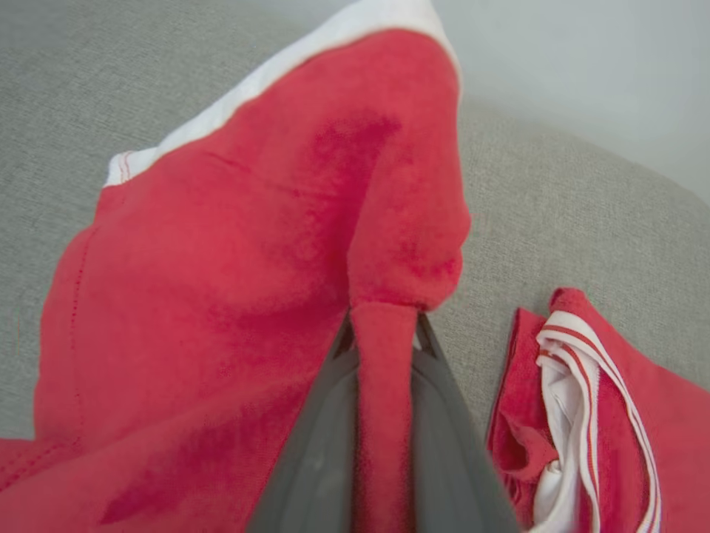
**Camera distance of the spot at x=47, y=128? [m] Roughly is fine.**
From where the picture was taken, the spot at x=47, y=128 is about 0.22 m away.

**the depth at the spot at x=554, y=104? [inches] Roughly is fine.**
The spot at x=554, y=104 sits 17 in from the camera.

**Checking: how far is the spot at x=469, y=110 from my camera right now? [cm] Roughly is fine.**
From where the picture was taken, the spot at x=469, y=110 is about 28 cm away.

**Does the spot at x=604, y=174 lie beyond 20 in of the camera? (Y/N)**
N

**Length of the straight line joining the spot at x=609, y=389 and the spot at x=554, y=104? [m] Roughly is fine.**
The spot at x=554, y=104 lies at a distance from the spot at x=609, y=389 of about 0.38 m.

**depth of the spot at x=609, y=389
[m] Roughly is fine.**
Relative to the camera, the spot at x=609, y=389 sits at a depth of 0.16 m.

